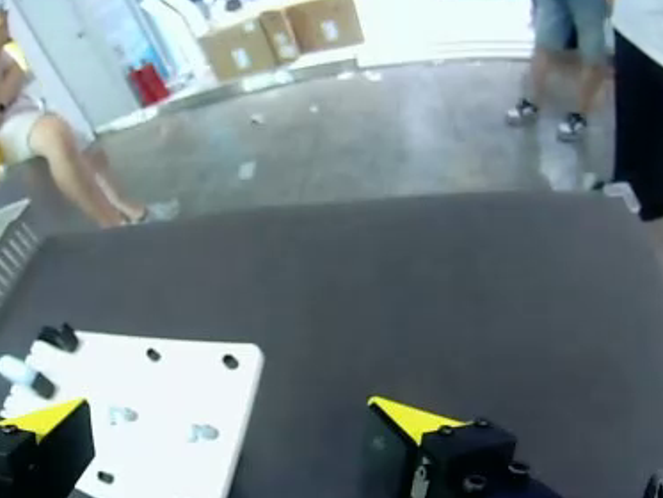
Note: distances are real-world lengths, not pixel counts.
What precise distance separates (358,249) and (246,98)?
270.9cm

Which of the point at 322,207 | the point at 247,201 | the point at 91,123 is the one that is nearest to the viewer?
the point at 322,207

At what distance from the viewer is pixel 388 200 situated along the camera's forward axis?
1.276 ft

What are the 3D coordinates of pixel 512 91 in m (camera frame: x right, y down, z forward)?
(1.171, -0.962, 2.003)

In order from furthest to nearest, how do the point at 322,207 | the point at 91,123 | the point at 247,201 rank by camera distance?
the point at 91,123
the point at 247,201
the point at 322,207

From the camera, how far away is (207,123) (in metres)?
2.54

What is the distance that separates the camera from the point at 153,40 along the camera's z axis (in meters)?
2.85

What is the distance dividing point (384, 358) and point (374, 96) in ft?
7.32

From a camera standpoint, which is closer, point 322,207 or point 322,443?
point 322,443

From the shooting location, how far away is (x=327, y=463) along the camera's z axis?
8.75 inches

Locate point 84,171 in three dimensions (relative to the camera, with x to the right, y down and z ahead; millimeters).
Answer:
(-769, -265, 997)

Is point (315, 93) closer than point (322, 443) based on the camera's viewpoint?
No

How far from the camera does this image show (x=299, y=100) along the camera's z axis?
2424mm

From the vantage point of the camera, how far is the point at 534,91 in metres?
1.94

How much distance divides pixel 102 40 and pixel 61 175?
261.4cm

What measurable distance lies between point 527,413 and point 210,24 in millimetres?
3460

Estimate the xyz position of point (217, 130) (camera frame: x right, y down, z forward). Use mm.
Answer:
(-743, -819, 2401)

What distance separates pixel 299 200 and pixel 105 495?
150.2 centimetres

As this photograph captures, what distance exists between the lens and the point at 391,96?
2185 mm

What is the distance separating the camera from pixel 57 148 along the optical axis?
917 millimetres

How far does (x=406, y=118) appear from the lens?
1.97 metres

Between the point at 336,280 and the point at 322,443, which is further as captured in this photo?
the point at 336,280

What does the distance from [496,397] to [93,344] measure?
37.7 cm
